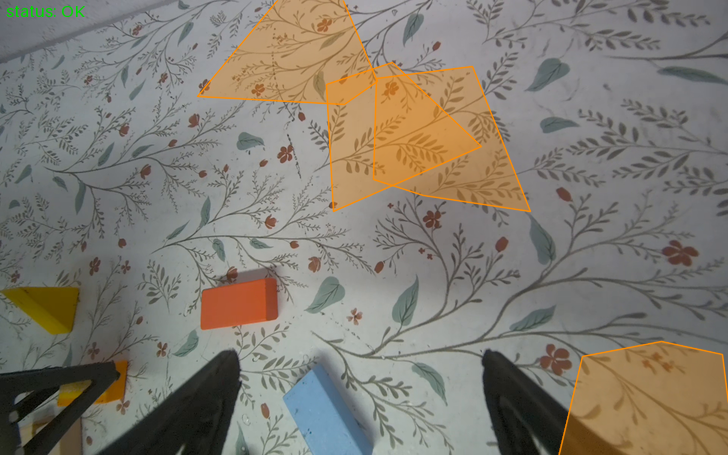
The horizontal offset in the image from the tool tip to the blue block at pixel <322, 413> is 2.4 cm to the left.
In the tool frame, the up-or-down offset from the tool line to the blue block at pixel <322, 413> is 9.0 cm down.
